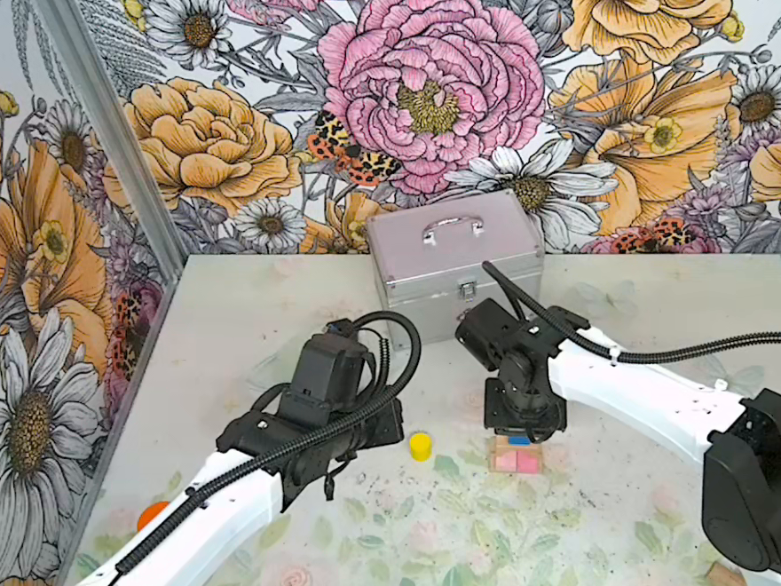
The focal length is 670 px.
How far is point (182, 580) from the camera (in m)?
0.473
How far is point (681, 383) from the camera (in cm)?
58.9
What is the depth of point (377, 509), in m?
0.925
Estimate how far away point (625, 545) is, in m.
0.908
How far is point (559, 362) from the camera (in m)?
0.644
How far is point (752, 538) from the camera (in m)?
0.539
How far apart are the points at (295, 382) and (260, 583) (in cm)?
37.5
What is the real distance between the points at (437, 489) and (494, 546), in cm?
11.3
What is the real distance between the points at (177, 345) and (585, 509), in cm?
69.2
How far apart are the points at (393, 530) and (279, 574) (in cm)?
15.5
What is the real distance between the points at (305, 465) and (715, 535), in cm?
35.5
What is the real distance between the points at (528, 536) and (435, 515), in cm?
12.9
